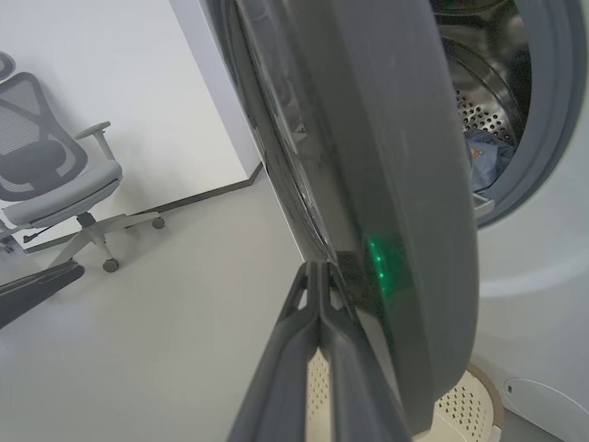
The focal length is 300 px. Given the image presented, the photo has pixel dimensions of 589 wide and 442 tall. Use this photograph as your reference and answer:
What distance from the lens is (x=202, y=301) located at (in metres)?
0.852

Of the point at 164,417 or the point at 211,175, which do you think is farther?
the point at 211,175

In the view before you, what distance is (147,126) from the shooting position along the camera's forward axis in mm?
1595

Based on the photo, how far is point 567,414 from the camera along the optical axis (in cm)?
29.4

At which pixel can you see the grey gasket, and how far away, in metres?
[554,123], 0.199 metres

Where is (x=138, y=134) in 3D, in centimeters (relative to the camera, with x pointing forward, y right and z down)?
(161.7, -82.0, -45.8)

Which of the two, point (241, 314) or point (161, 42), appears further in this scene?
point (161, 42)

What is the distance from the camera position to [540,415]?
32.6 centimetres

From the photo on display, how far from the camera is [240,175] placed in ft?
5.765

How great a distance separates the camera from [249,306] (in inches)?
30.16

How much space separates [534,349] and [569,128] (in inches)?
8.71

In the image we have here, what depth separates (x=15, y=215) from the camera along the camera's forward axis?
1345mm

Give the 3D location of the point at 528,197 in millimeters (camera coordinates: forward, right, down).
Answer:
(239, 195, -19)

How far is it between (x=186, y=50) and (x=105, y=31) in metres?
0.356

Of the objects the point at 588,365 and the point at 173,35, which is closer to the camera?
the point at 588,365

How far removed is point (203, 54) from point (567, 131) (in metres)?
1.595

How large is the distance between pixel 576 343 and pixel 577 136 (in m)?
0.185

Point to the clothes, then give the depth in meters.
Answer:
(484, 159), 0.353 meters

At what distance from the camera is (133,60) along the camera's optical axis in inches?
55.80
